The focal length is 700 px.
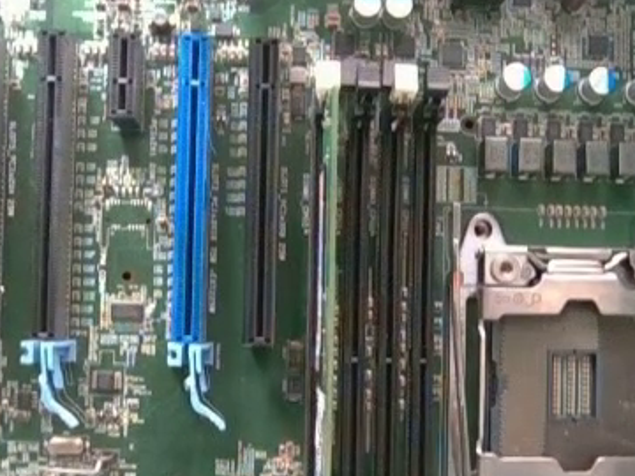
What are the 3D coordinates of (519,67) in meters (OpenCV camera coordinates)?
(0.061, -0.051, 0.217)

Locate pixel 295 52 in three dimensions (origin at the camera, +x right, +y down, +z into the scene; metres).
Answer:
(-0.007, -0.057, 0.221)

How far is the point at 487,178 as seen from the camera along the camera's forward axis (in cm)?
21.9

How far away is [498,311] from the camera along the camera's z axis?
0.206 metres

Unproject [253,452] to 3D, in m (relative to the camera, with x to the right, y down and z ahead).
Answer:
(-0.019, 0.065, 0.204)

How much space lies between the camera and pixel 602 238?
0.722ft

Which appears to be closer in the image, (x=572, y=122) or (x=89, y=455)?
(x=89, y=455)

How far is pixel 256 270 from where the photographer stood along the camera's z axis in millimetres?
207

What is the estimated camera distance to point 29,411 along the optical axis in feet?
0.660

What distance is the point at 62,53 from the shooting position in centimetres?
20.6

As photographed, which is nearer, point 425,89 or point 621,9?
point 425,89

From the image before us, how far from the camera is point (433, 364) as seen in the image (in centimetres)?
20.8

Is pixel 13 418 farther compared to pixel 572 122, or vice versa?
pixel 572 122

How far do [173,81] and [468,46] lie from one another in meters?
0.092

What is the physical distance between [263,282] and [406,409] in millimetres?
57

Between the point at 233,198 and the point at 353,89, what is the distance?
0.048 m

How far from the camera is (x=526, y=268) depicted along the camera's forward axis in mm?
214

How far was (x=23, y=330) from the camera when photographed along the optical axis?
0.205 m

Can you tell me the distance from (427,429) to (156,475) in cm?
8.3

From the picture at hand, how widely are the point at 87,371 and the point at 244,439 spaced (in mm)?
51

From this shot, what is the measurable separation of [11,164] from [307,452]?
0.408 ft
